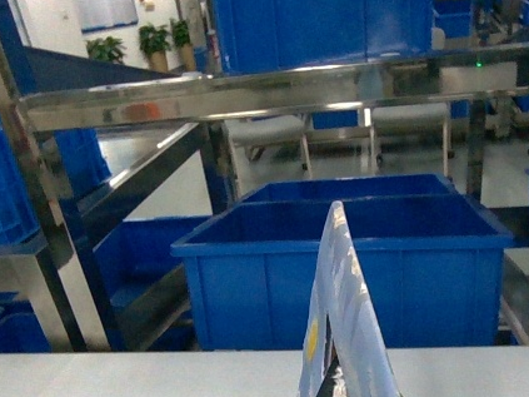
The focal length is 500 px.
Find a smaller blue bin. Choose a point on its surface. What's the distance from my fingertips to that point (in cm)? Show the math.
Where the fingertips would meet: at (347, 373), depth ≈ 10.0 cm
Smaller blue bin: at (327, 189), depth ≈ 129.8 cm
Forward = object depth − fingertip depth = 129.8 − 10.0 = 119.8 cm
Right of the fingertips ≈ 5.1 cm
Down from the fingertips ≈ -20.4 cm
Straight-line distance = √(forward² + right² + down²) = √(119.8² + 5.1² + (-20.4)²) = 121.6 cm
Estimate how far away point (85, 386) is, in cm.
66.0
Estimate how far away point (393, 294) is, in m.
0.70
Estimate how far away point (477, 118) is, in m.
1.17
